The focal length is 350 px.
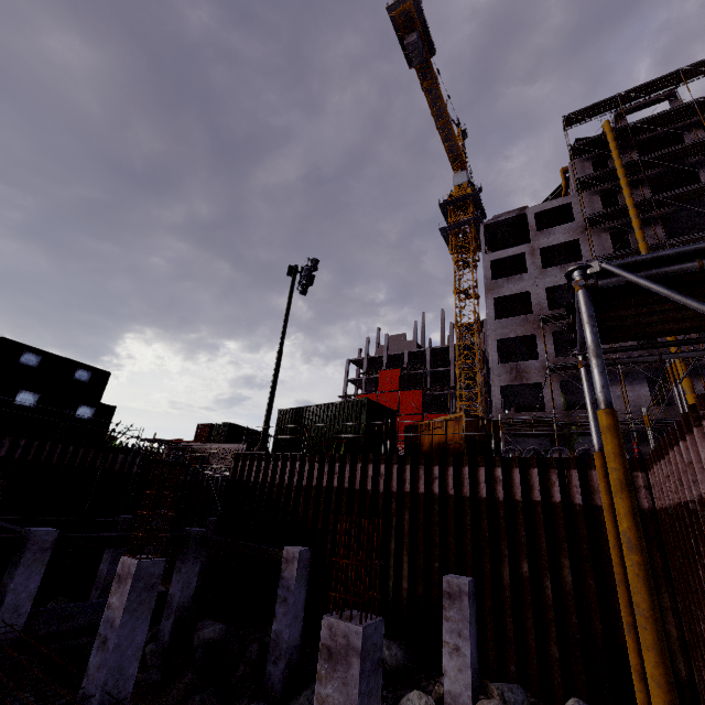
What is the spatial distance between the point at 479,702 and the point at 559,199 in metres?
35.1

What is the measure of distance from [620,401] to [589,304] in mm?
26438

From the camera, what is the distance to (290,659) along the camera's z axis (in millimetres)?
9781

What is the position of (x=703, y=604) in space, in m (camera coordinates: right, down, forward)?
(6.07, 4.36, 6.10)

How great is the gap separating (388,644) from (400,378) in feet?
174

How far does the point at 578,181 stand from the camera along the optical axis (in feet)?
95.6

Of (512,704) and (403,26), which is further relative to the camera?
(403,26)

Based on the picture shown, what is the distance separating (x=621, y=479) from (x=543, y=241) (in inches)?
1323

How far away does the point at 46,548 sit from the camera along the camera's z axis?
9.51 metres

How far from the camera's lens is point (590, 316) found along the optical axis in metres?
2.31

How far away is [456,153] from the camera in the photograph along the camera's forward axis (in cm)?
5234

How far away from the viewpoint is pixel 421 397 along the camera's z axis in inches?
2146

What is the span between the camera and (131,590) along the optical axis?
6664mm

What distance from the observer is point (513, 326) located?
94.1 ft

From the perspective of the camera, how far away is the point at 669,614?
8039 millimetres

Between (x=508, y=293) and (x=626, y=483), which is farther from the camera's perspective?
(x=508, y=293)

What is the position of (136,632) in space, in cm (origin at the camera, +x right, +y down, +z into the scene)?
(-407, 528, 663)

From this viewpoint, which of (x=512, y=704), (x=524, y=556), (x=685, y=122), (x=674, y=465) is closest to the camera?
(x=674, y=465)

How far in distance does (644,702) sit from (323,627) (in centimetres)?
337

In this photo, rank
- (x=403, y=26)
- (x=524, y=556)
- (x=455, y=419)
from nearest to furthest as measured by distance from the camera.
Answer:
(x=524, y=556), (x=455, y=419), (x=403, y=26)

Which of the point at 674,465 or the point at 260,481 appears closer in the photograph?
the point at 674,465

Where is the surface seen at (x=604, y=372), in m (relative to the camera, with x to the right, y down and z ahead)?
(1.53, 0.12, 2.15)

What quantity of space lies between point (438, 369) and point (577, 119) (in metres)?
35.3
